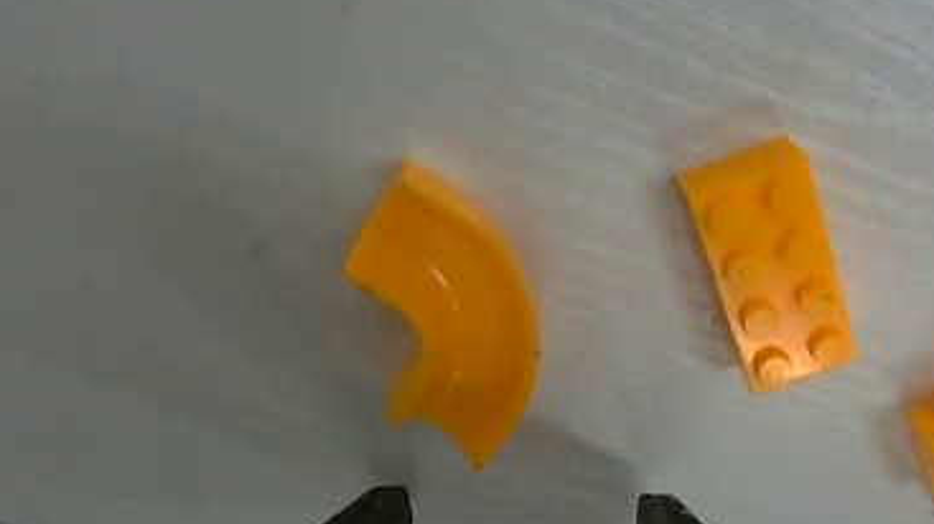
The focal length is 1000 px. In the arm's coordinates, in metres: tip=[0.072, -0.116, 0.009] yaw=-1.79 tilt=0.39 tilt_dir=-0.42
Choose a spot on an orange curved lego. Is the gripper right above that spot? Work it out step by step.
Orange curved lego: pixel (431, 255)
Spot straight below the gripper: (529, 431)
Gap right in the picture ≈ -0.012 m
Gap up in the picture ≈ 0.034 m
Picture right, in the arm's axes = (cos(yaw), sin(yaw)) = (cos(-1.79), sin(-1.79)) = (-0.217, -0.976)
Picture up, in the arm's axes = (-sin(yaw), cos(yaw)) = (0.976, -0.217)
Move = gap right · picture right + gap up · picture up = -0.012 · (-0.217, -0.976) + 0.034 · (0.976, -0.217) = (0.036, 0.004) m
New position = tip + move = (0.072, -0.116) + (0.036, 0.004) = (0.108, -0.112) m
Length of the move = √(0.036² + 0.004²) = 0.036 m
Lined up (within 0.02 m)? 0.036 ≥ 0.02, so no
